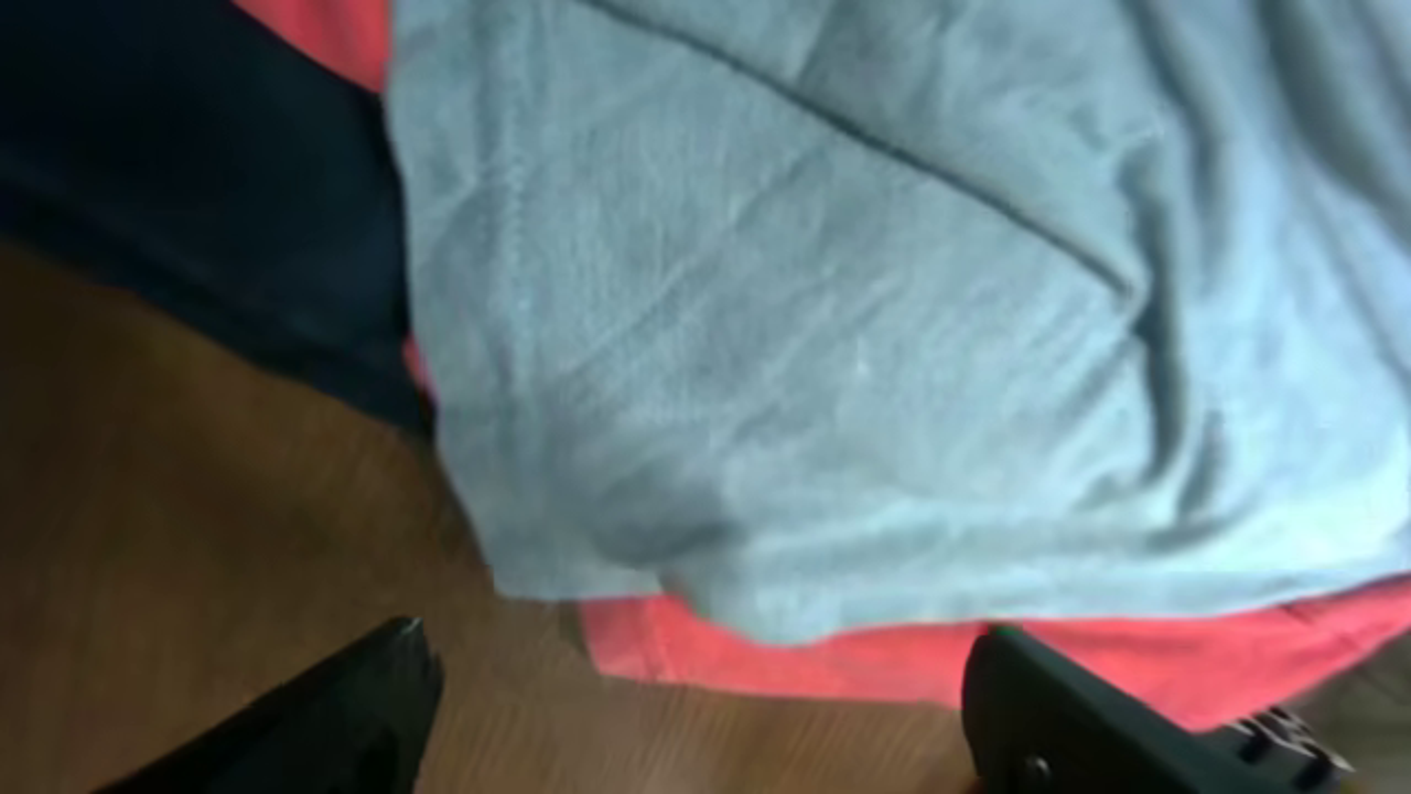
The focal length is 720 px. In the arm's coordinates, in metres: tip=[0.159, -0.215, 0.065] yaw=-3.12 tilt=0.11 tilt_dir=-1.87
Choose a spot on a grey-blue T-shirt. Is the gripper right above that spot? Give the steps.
Grey-blue T-shirt: pixel (885, 309)
Going straight down, the gripper lands at: (691, 504)
Offset right in the picture ≈ 0.033 m
Offset up in the picture ≈ 0.038 m
Picture right, in the arm's axes = (cos(yaw), sin(yaw)) = (cos(-3.12), sin(-3.12)) = (-1.000, -0.022)
Picture up, in the arm's axes = (-sin(yaw), cos(yaw)) = (0.022, -1.000)
Move = offset right · picture right + offset up · picture up = 0.033 · (-1.000, -0.022) + 0.038 · (0.022, -1.000) = (-0.032, -0.039) m
Target = tip + move = (0.159, -0.215) + (-0.032, -0.039) = (0.127, -0.254) m
Length of the move = √((-0.032)² + (-0.039)²) = 0.050 m
Lined up (within 0.02 m)? 0.050 ≥ 0.02, so no
